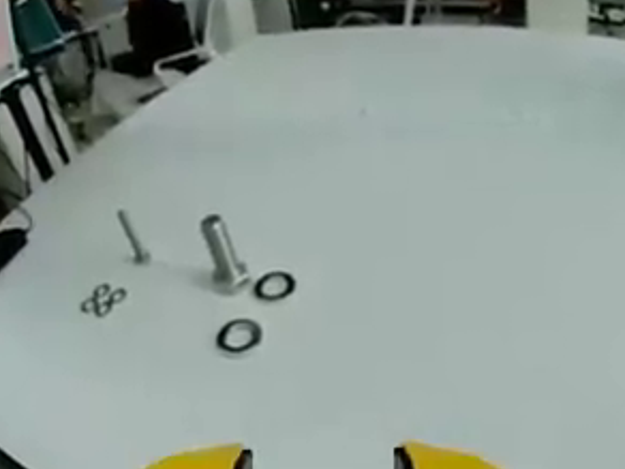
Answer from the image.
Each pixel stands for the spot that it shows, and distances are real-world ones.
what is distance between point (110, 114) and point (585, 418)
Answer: 259.5 centimeters
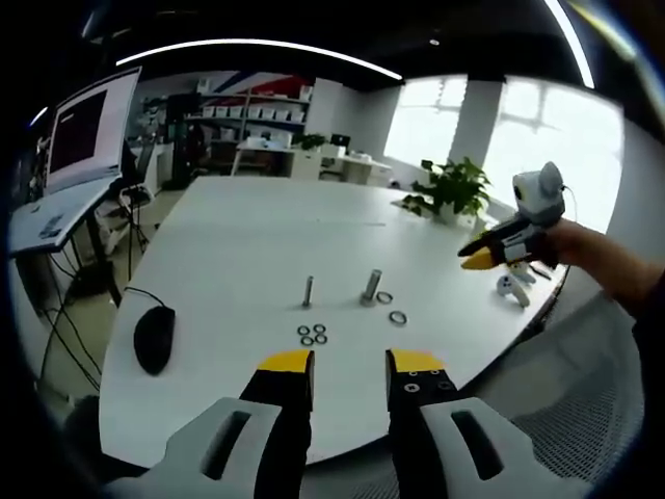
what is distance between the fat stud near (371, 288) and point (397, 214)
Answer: 64.5 centimeters
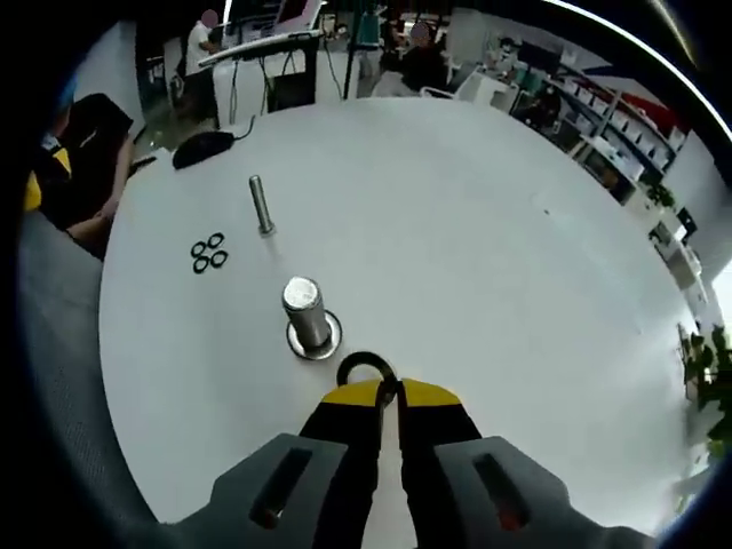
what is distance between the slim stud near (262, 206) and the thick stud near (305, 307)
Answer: 12.3 centimeters
